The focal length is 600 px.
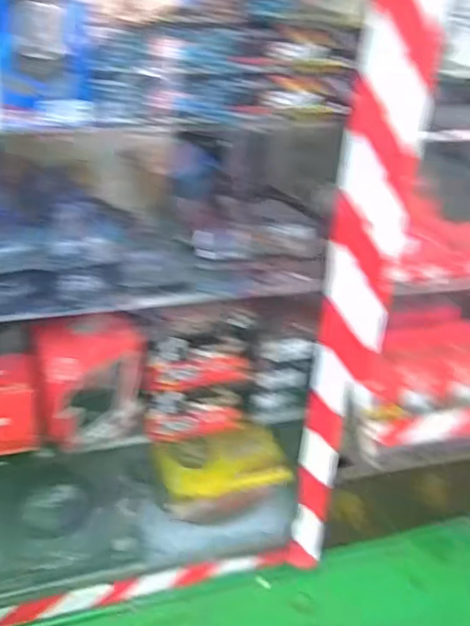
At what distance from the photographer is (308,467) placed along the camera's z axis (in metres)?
1.06

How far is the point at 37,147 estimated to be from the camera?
4.849ft

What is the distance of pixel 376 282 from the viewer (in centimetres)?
90.4

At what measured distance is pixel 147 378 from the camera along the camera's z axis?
0.87 m

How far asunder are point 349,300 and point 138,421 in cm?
35.9

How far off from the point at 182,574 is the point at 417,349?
553 mm

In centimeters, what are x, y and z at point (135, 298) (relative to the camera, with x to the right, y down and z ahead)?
(-13.9, -2.3, 81.6)

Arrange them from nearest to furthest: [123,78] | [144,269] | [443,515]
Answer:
[123,78] < [144,269] < [443,515]

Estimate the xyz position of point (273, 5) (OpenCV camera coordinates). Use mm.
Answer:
(42, -352, 663)

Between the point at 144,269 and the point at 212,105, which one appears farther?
the point at 144,269

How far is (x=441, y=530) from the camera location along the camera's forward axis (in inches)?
48.29

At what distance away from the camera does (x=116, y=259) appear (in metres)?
0.79

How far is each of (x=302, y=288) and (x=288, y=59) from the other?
0.31 metres

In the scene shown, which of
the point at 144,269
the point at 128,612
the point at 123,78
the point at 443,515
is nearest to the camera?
the point at 123,78

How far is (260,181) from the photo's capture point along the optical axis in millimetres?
1125

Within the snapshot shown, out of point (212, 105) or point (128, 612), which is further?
point (128, 612)

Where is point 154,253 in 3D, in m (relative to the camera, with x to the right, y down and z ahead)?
(-0.114, -0.085, 0.827)

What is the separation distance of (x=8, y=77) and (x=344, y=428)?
28.92 inches

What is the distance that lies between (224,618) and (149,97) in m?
0.89

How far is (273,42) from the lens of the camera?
688 mm

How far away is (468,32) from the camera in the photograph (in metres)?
0.74

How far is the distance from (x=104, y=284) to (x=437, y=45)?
0.52m

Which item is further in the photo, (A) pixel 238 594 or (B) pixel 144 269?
(A) pixel 238 594
